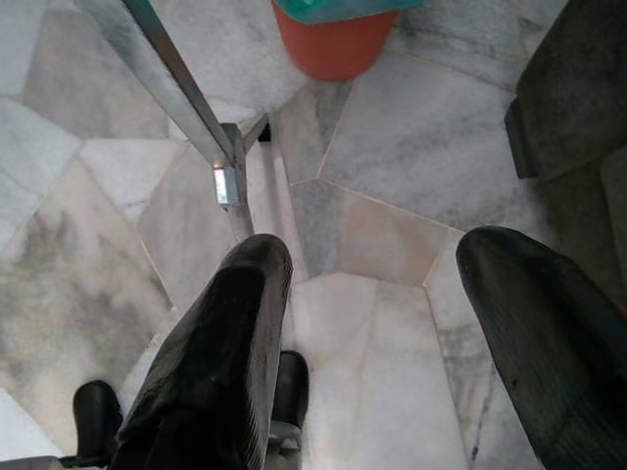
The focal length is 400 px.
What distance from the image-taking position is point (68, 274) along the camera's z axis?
26.85 inches

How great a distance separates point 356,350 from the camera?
66.5cm

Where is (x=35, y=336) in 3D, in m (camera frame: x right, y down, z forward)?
(-0.475, 0.182, 0.668)

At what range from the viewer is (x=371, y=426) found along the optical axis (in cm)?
65.0

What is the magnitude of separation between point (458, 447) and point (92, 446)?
58.1cm

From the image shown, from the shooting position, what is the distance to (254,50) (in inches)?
28.69

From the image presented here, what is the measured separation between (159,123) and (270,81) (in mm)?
216

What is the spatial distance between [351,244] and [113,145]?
46.3 centimetres

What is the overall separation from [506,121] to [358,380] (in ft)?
1.710

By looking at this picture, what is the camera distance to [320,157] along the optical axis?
0.705 m

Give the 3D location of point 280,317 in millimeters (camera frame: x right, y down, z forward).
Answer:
(-8, 20, 88)

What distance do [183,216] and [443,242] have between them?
0.455 m

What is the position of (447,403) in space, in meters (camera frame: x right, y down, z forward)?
(0.219, 0.290, 0.656)

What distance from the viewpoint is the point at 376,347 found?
2.185 feet

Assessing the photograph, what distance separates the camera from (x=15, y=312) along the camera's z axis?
67.4 cm

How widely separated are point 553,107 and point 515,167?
0.165 m

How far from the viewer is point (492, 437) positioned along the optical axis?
651 mm

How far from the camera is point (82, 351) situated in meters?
0.664
